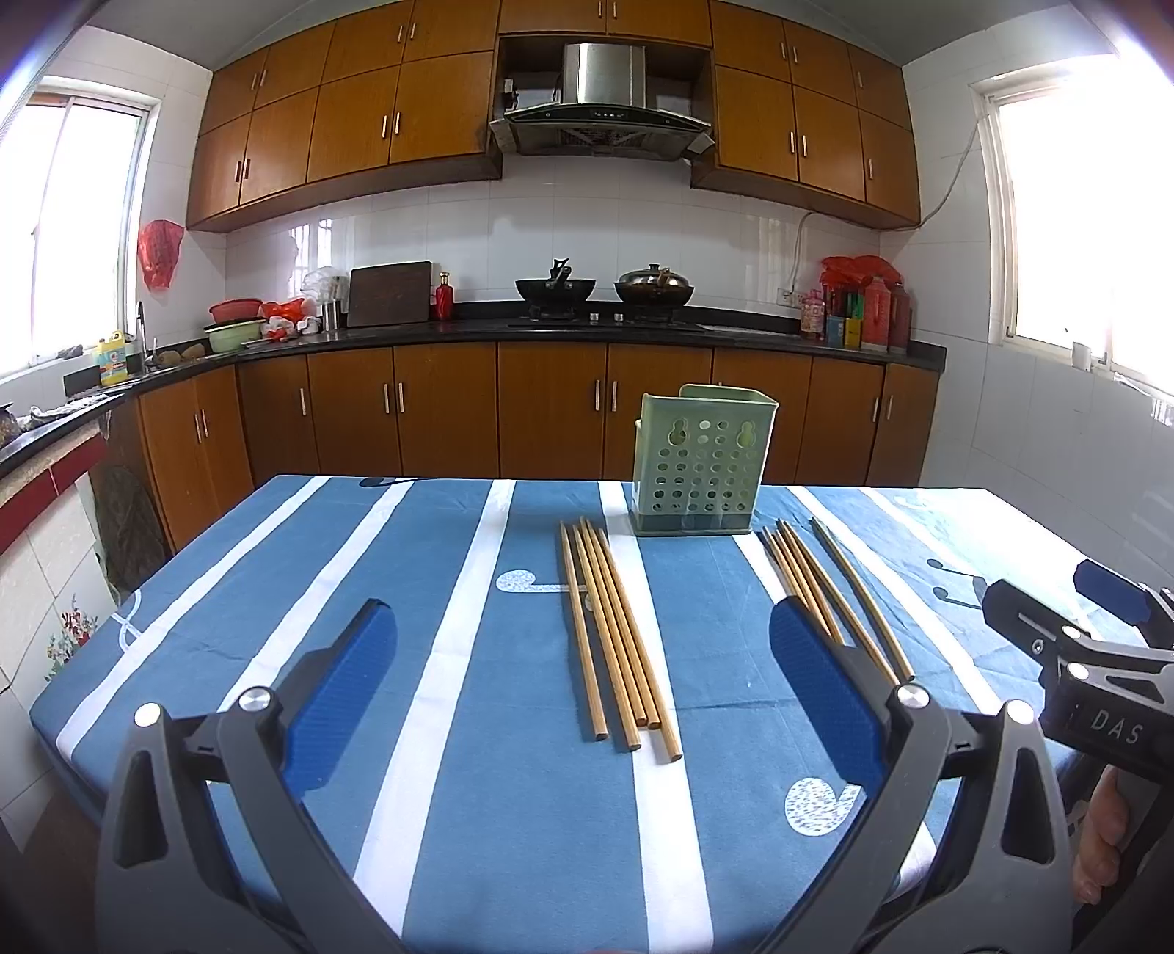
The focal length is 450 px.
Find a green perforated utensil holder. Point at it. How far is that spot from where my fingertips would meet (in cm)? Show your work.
Where the fingertips would meet: at (585, 596), depth ≈ 13.1 cm
Green perforated utensil holder: at (703, 442), depth ≈ 41.4 cm
Ahead = object depth − fingertip depth = 41.4 − 13.1 = 28.3 cm
Right of the fingertips ≈ 11.1 cm
Down from the fingertips ≈ -7.0 cm
Total distance = √(ahead² + right² + down²) = √(28.3² + 11.1² + (-7.0)²) = 31.2 cm
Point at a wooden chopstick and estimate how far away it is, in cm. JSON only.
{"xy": [569, 561], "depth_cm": 39.3}
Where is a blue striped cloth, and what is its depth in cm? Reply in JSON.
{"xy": [475, 809], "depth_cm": 17.4}
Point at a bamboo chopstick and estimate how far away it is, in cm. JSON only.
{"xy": [642, 650], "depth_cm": 28.9}
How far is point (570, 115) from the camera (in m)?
1.271
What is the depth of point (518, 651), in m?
0.290
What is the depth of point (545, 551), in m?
0.415
